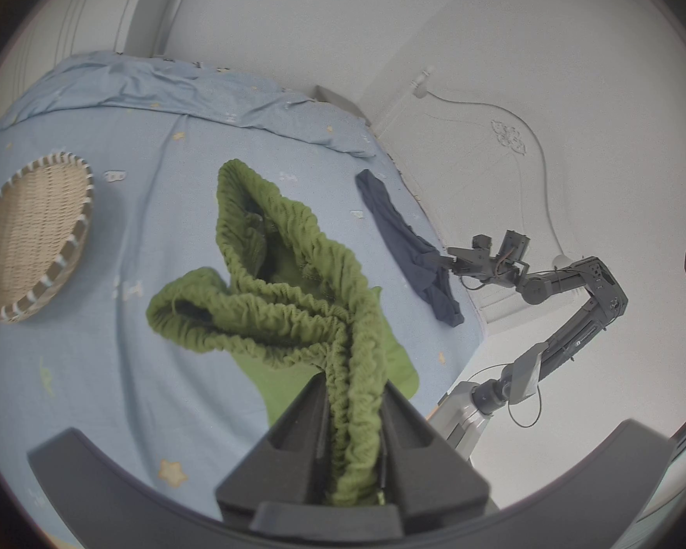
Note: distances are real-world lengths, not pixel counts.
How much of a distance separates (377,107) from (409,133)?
488 mm

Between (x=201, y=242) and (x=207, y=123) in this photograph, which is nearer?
(x=201, y=242)

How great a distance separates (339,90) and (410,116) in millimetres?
745

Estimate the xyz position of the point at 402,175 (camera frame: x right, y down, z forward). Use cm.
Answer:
(33.2, -55.8, 103.8)

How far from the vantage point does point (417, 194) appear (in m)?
1.022

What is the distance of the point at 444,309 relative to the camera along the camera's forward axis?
0.583 m

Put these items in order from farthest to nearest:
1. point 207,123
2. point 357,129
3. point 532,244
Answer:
point 357,129, point 532,244, point 207,123

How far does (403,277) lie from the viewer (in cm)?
58.0

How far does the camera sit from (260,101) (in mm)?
508

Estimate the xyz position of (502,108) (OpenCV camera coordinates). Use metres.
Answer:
(0.740, -0.773, 0.598)

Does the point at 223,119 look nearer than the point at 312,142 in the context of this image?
Yes

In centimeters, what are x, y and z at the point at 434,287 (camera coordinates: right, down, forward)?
(29.0, 4.3, 60.7)

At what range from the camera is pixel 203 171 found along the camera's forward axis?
13.80 inches

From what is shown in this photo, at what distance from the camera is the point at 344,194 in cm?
60.6

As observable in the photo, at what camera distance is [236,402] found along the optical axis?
0.228 metres

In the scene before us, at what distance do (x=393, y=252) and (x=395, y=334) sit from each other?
260mm

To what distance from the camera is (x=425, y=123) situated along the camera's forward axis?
0.913 meters

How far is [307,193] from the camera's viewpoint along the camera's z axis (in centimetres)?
50.8

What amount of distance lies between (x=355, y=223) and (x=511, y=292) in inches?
29.02

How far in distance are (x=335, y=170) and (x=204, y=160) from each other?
41.9 centimetres

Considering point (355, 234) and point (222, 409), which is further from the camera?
point (355, 234)

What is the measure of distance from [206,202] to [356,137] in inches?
28.11

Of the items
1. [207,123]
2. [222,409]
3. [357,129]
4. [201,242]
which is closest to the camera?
[222,409]
